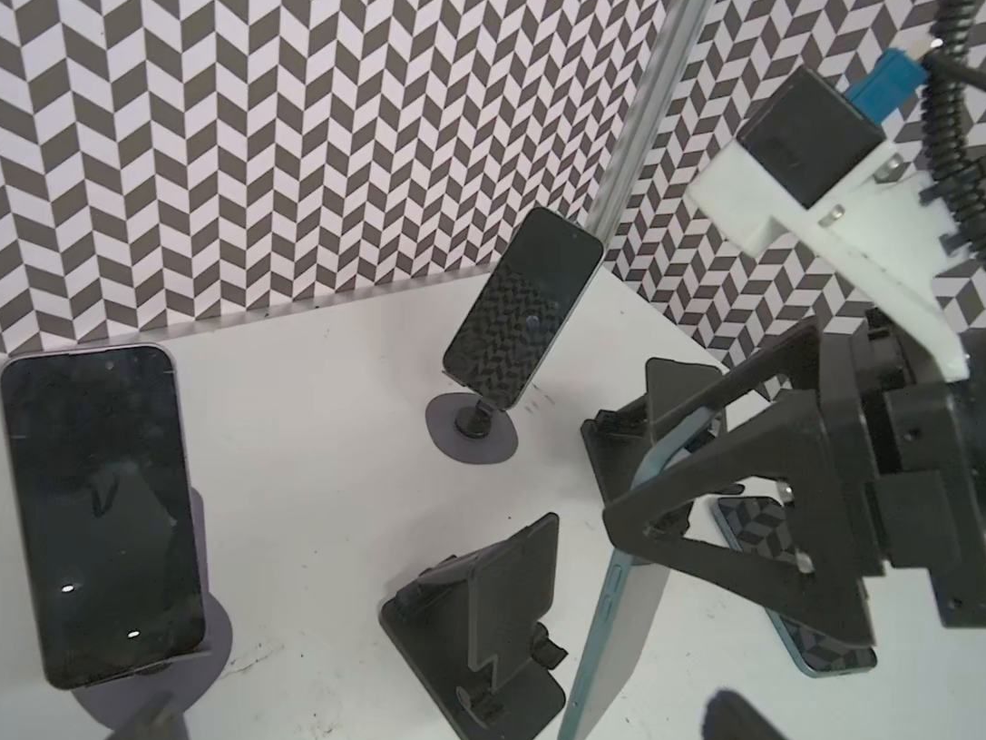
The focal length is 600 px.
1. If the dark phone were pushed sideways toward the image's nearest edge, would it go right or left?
Left
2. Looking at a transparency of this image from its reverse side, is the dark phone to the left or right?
Right
